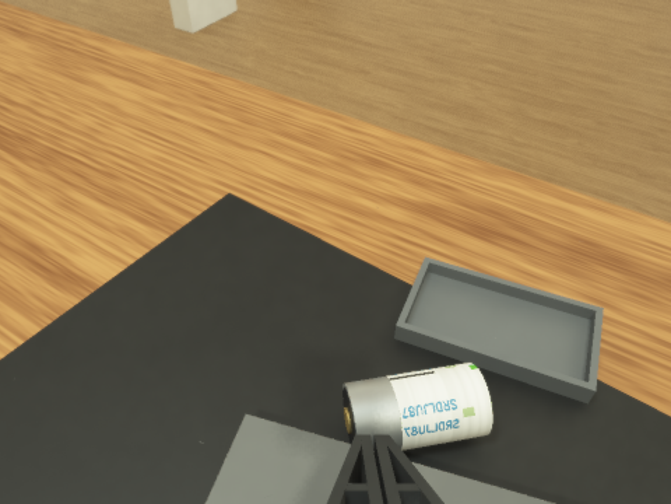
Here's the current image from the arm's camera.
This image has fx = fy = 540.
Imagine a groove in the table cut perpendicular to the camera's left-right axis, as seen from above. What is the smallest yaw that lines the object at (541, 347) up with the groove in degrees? 68
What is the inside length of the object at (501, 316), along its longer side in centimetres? 9.3
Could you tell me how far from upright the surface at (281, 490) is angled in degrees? 90
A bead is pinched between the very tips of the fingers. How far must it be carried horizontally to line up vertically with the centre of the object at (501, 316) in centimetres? 15.1
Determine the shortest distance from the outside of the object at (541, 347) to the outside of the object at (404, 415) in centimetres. 1.6
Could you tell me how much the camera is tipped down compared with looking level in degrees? 45
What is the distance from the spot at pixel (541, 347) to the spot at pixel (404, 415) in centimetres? 10.0
